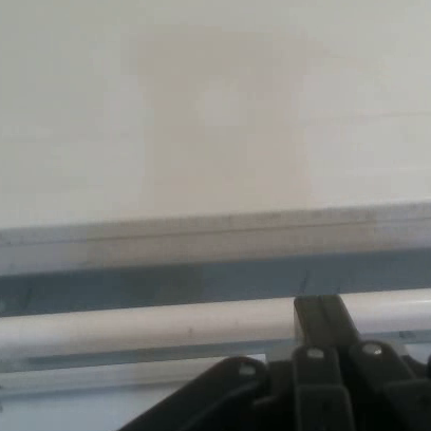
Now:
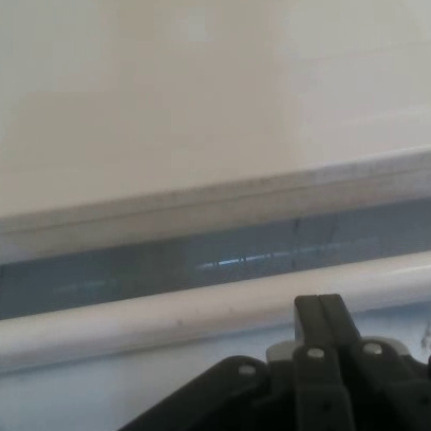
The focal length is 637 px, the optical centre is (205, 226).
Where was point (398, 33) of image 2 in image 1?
[400, 103]
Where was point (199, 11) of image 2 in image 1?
[231, 72]
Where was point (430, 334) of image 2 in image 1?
hidden
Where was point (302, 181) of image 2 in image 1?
[308, 219]
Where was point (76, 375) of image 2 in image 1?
[84, 405]
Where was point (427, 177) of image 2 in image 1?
[418, 228]
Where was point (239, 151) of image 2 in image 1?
[255, 188]
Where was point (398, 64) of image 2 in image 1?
[398, 129]
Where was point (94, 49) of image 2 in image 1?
[140, 95]
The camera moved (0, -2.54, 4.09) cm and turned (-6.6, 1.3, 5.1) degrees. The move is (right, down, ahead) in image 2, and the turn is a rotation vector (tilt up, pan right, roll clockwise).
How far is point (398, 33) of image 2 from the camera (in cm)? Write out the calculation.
Match in image 1: (400, 103)
Lens distortion: small
Without the rotation = (400, 103) rotated by (6.6, -1.3, -5.1) degrees = (375, 9)
Parallax in y = 9 - 33 = -24 px
Pixels from centre = 9 - 226 = -217 px
Depth = (focal length × move down - pixels from centre × move ahead) / parallax = (637 × (-2.54) - (-217) × 4.09) / (-24) = (-1617.98 - (-887.53)) / (-24) = -730.45 / (-24) = 30.4 cm
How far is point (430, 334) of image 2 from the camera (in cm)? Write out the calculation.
Match in image 1: hidden, so can't triangulate
Estimated depth ≈ 55.7 cm
